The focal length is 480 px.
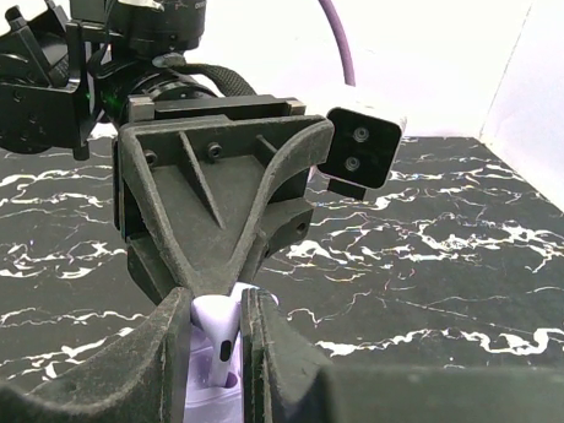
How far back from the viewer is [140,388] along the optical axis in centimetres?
6.7

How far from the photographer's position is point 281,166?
0.206m

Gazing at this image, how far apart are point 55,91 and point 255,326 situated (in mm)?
213

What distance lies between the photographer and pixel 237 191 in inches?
7.83

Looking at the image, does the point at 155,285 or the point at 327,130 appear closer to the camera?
the point at 155,285

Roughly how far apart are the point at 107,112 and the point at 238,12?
40.4 cm

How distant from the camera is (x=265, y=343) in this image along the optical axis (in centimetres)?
9.3

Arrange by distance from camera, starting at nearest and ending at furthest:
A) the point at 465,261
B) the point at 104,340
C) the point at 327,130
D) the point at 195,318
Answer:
the point at 195,318
the point at 327,130
the point at 104,340
the point at 465,261

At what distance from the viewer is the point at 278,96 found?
0.696 m

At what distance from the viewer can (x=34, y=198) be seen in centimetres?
49.3

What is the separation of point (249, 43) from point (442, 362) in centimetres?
46.3

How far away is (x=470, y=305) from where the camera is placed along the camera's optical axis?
0.448 metres

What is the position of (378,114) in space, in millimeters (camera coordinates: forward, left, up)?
(262, -50, 51)

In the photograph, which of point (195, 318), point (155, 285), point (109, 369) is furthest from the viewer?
point (155, 285)

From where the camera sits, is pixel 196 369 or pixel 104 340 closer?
pixel 196 369

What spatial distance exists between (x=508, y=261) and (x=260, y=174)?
39.6cm

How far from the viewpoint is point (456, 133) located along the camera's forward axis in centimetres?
79.9

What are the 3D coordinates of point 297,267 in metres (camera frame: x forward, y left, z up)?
(0.458, -0.014, -0.054)

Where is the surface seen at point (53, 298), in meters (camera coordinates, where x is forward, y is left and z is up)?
(0.380, 0.189, -0.072)

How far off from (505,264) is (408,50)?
0.349 m

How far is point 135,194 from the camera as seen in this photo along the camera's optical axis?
0.184 m

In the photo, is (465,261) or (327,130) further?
(465,261)
